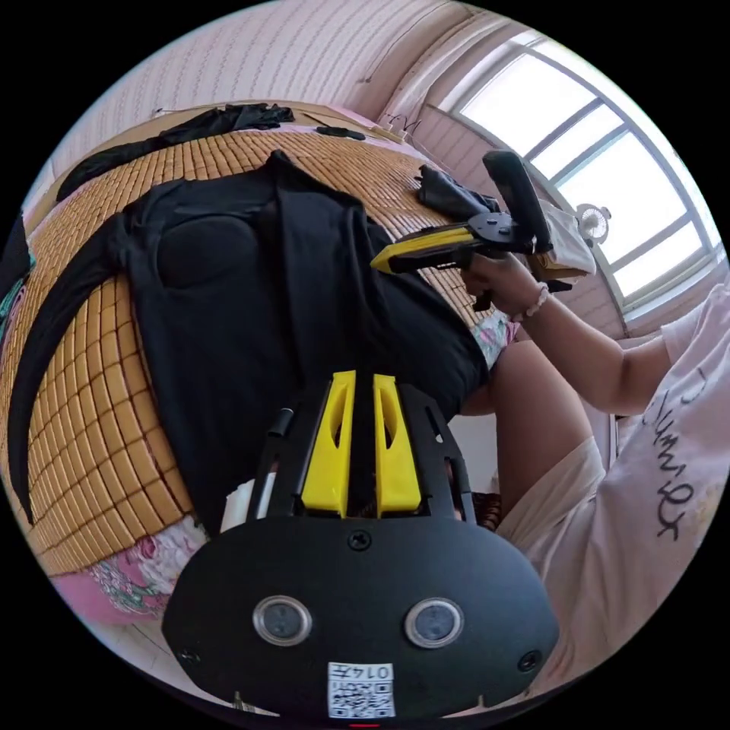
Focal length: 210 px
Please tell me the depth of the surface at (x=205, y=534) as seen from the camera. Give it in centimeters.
12.6 cm
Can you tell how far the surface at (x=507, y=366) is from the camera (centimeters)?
40.6 cm
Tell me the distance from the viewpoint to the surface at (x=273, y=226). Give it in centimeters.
22.8 cm
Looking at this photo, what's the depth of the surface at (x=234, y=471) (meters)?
0.157 m
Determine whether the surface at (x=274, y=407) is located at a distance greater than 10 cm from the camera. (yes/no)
yes
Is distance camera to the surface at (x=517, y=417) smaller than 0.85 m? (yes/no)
yes
